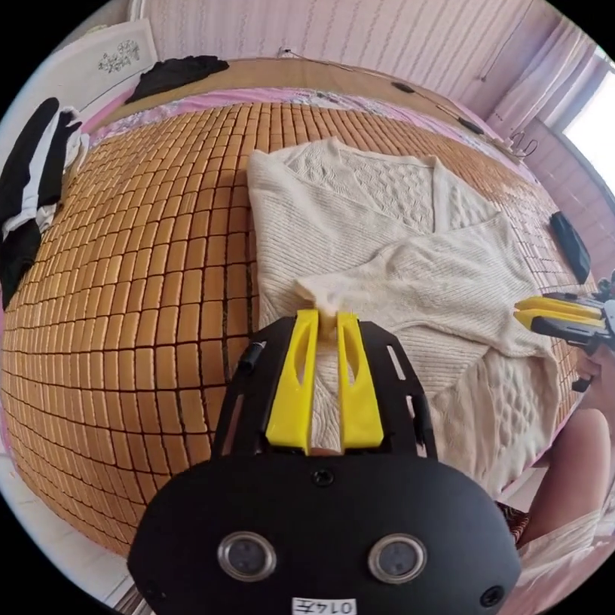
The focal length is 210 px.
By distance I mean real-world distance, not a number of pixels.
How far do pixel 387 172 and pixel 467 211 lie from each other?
0.630ft

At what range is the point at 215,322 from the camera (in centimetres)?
21.2

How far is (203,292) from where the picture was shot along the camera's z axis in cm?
22.3

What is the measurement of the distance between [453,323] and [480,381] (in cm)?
8.3

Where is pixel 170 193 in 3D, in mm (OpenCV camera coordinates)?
(-218, -177, 269)

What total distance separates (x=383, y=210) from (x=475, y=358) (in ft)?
0.819

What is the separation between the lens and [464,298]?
0.774ft

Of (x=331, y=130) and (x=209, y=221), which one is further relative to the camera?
(x=331, y=130)

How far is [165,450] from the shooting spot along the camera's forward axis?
6.35 inches

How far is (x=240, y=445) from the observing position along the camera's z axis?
58mm

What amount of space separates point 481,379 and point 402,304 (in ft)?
0.473

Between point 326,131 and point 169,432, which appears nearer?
point 169,432

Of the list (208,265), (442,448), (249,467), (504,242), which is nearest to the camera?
(249,467)

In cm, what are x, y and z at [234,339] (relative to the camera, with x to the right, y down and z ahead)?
(-7.4, 3.2, 20.8)

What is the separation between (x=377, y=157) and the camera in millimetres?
353

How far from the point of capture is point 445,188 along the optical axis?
1.143 feet

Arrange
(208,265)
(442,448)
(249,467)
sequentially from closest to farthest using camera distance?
(249,467)
(442,448)
(208,265)

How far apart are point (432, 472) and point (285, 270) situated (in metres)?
0.201

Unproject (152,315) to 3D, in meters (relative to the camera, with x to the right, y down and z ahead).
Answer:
(-0.176, 0.008, 0.207)

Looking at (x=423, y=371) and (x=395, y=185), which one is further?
(x=395, y=185)

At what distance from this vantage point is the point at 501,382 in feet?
0.662

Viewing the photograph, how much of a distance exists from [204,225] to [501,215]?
61.3 cm

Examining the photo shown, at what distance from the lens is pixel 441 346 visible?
207 mm
